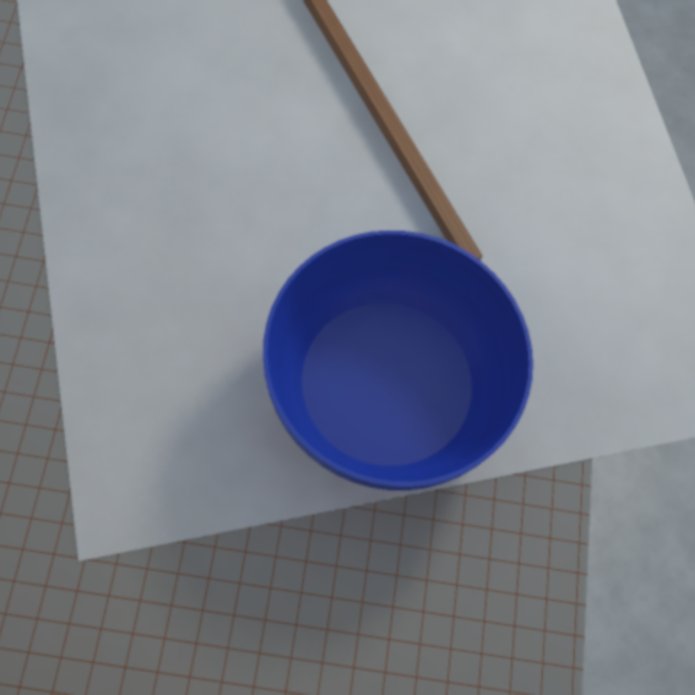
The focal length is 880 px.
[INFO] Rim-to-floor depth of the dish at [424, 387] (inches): 2.0 in
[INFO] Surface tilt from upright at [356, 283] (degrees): 33 degrees
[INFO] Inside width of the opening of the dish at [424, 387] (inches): 5.3 in
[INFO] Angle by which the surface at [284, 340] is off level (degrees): 64 degrees
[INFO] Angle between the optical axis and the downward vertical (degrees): 21 degrees
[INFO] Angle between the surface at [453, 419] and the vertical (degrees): 89 degrees
